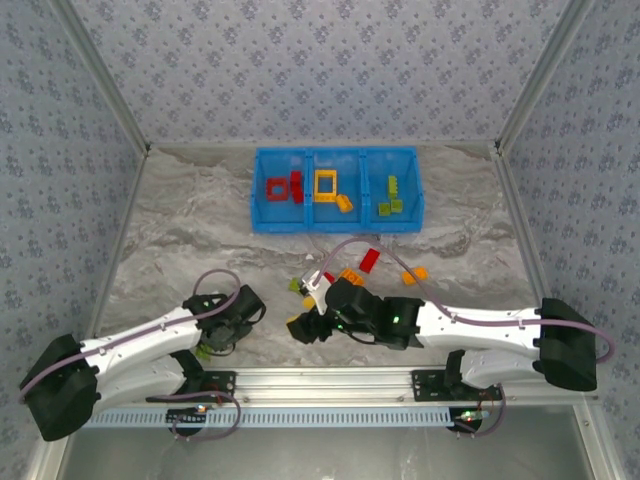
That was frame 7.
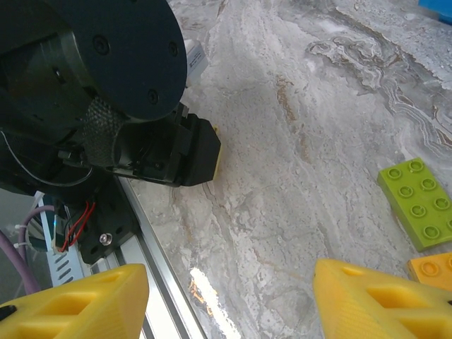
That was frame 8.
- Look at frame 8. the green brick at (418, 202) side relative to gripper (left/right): Right
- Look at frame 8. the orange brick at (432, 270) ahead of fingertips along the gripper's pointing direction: 65 millimeters
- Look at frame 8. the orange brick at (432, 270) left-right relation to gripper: Right
